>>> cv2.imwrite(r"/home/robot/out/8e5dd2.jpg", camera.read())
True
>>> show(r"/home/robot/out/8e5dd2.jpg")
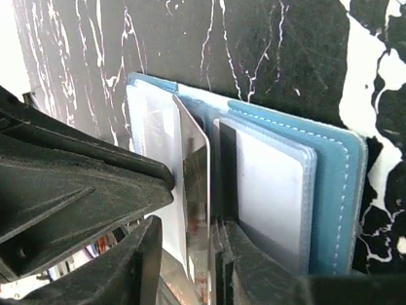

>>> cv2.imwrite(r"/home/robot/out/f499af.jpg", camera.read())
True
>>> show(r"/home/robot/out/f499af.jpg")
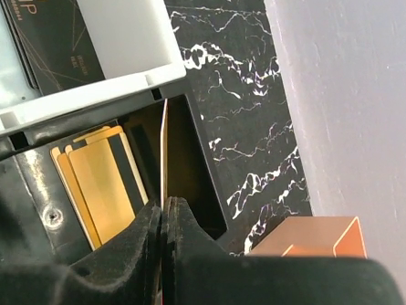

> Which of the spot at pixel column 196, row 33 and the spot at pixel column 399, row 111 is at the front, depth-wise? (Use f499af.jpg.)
the spot at pixel column 196, row 33
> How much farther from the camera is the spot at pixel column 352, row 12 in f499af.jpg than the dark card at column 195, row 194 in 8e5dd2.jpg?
312 mm
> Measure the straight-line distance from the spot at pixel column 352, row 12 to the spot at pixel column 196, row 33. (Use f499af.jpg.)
223 mm
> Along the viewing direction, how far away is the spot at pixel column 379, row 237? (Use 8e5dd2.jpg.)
100 mm
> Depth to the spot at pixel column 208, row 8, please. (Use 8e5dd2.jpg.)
142 mm
